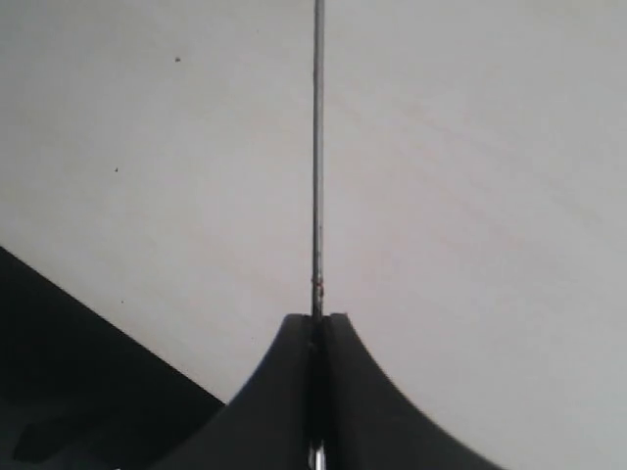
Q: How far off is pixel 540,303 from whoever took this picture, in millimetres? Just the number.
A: 251
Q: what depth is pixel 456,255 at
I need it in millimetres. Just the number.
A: 259
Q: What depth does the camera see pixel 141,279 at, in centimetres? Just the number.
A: 30.4
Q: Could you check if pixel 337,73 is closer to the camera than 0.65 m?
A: Yes.
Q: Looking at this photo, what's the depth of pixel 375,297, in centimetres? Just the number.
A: 27.0
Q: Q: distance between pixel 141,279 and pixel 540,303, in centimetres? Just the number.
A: 23.0
